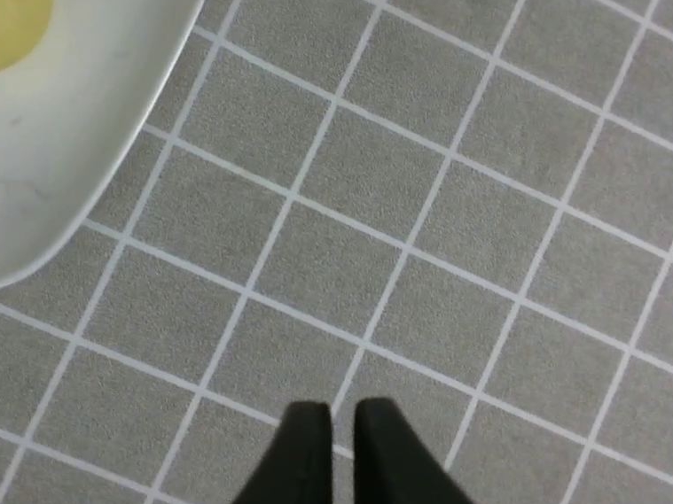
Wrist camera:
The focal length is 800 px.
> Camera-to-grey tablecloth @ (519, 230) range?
approximately 31.4 cm
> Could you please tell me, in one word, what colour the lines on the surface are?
White
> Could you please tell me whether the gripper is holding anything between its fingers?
No, nothing is held.
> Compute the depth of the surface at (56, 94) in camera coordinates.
approximately 27.9 cm
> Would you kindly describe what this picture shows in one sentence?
Two dark gripper fingers point over a grey surface with a grid of pale lines, and part of a white dish with something yellow in it is visible in the upper left corner.
